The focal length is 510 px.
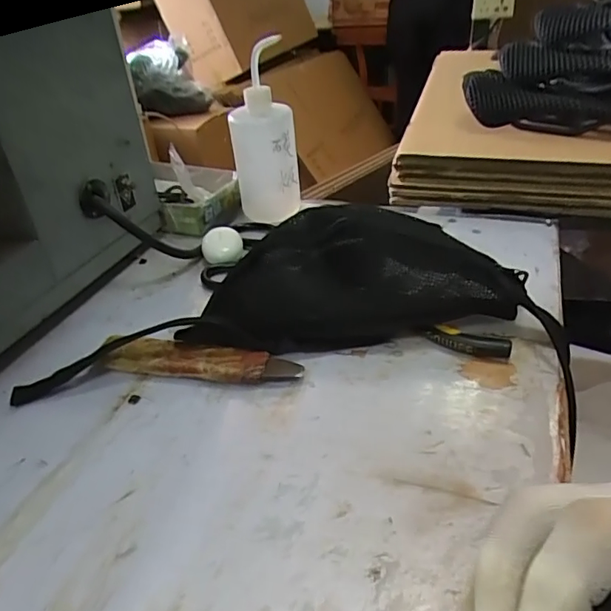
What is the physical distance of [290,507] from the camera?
0.333 meters

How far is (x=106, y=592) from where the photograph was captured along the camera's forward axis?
0.296m

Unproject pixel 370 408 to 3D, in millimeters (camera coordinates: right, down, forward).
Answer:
(50, 79, 395)

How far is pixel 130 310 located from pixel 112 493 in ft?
0.766

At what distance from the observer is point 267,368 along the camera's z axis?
424mm

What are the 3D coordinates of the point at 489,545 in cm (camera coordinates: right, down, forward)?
(6.7, 8.7, 18.6)

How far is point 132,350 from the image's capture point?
449 millimetres

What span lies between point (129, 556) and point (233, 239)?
0.373m

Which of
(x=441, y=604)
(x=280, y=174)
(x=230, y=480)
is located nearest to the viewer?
(x=441, y=604)

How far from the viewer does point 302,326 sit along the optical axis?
446 mm

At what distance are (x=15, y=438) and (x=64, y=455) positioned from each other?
1.89 inches

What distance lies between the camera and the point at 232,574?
0.984 ft

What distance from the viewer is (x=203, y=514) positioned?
1.091 feet

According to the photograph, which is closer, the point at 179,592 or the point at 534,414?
the point at 179,592

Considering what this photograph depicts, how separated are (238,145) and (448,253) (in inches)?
12.58

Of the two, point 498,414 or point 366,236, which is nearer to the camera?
point 498,414

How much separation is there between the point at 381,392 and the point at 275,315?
0.375 feet

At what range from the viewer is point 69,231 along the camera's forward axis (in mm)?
511

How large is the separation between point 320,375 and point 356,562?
0.159 meters

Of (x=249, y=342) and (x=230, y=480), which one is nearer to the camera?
(x=230, y=480)

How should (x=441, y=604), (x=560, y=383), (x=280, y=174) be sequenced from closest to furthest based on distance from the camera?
(x=441, y=604)
(x=560, y=383)
(x=280, y=174)

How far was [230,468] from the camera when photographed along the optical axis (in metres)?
0.360

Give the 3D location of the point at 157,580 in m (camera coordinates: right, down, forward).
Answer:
(-0.086, 0.161, 0.300)
